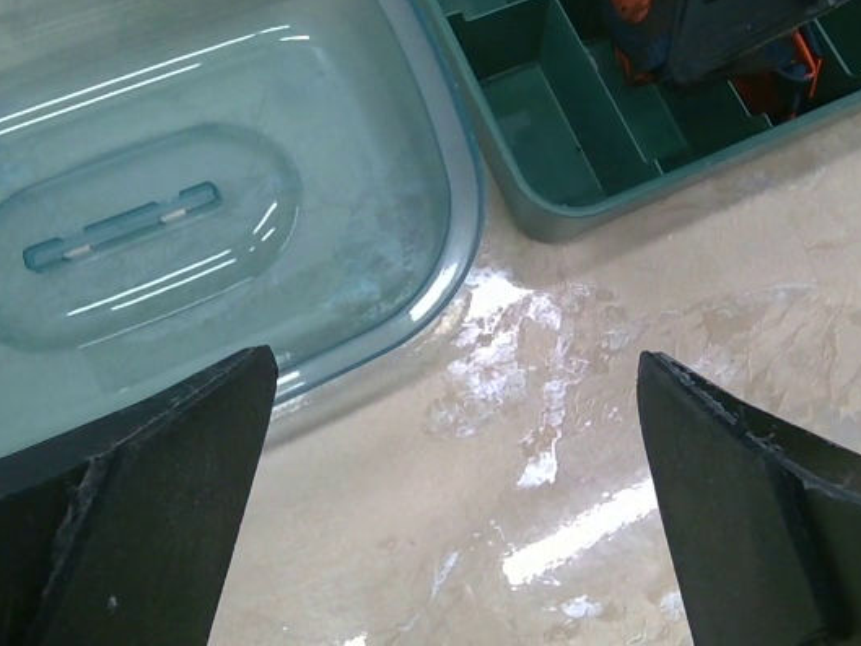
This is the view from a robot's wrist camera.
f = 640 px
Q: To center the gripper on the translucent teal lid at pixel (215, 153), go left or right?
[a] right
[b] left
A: b
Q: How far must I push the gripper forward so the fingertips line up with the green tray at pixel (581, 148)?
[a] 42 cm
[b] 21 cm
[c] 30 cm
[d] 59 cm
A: b
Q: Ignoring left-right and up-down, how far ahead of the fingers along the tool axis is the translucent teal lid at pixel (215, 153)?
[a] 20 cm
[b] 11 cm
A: a
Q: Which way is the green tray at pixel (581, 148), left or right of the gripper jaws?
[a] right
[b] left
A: a
